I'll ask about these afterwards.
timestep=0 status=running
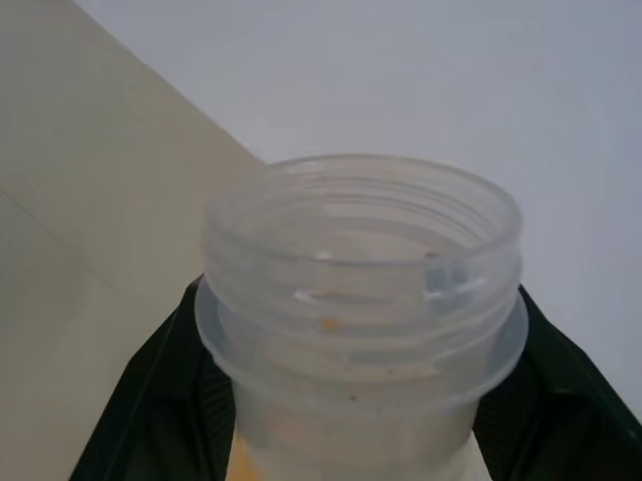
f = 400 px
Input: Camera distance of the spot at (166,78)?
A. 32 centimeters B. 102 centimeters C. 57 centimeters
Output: C.
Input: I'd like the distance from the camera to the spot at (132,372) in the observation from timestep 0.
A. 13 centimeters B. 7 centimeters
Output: B.
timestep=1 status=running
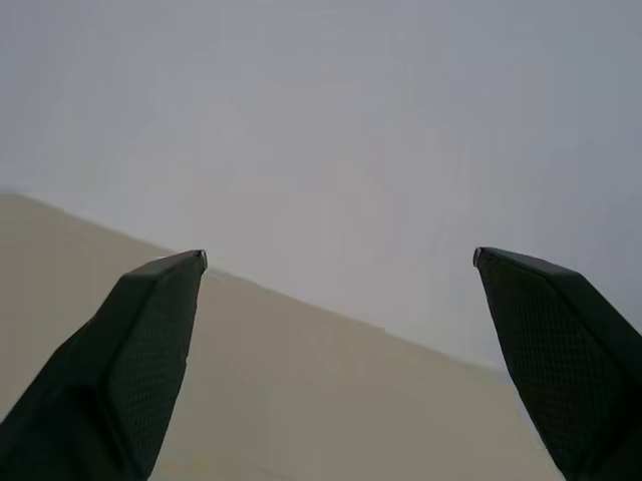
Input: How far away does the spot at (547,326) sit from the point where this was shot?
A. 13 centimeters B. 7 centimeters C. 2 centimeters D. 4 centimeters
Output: B.
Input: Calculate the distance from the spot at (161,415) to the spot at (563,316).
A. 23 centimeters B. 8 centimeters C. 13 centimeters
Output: B.
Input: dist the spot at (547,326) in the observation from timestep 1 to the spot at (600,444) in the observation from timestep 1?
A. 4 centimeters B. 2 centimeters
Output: B.
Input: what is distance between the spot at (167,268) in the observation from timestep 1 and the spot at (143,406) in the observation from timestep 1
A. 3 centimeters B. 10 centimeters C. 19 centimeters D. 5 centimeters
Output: A.
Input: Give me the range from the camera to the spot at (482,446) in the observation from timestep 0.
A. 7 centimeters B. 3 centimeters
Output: A.
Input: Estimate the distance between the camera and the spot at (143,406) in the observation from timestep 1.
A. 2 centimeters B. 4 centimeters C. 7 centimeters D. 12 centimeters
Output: C.
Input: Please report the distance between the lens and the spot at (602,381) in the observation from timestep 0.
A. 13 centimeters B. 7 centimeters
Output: B.
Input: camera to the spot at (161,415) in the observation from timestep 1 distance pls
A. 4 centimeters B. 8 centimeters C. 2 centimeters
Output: B.
